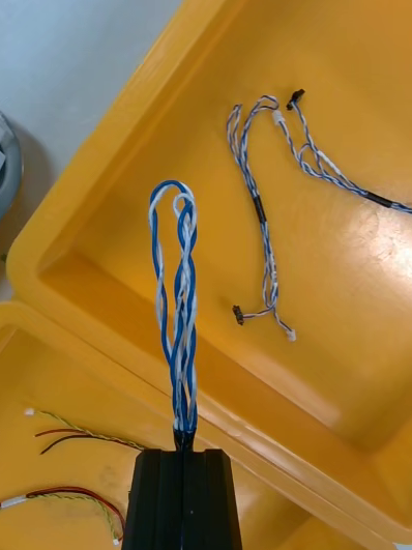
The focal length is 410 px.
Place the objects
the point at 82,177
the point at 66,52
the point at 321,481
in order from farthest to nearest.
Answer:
the point at 321,481
the point at 66,52
the point at 82,177

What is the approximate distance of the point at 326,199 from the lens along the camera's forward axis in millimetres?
282

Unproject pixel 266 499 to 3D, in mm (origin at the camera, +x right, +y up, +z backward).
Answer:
(52, -193, -358)

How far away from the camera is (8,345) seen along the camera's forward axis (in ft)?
0.98

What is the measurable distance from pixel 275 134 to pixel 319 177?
4.1 cm

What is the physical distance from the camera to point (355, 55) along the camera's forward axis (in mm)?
255

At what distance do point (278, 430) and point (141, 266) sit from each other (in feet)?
0.48

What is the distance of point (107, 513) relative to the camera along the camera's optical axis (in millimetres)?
348

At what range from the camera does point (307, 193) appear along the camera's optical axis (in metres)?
0.28

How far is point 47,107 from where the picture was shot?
9.97 inches

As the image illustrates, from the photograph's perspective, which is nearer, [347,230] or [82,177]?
[82,177]

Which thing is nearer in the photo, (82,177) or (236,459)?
(82,177)

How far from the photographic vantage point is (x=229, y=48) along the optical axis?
0.25m

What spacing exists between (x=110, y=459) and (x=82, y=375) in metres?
0.08

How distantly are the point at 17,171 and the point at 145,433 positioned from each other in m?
0.22

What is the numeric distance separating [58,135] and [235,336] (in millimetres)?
188

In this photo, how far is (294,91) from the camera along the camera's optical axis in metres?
0.26

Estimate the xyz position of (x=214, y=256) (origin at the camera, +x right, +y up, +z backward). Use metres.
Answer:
(0.006, 0.013, -0.290)

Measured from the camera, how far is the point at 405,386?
33.5cm

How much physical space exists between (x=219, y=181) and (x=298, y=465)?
19.3 cm

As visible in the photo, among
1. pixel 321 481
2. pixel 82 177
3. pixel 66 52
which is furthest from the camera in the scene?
pixel 321 481

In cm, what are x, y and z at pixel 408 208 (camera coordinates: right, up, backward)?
(13.9, 4.6, -28.7)

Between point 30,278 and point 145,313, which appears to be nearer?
point 30,278
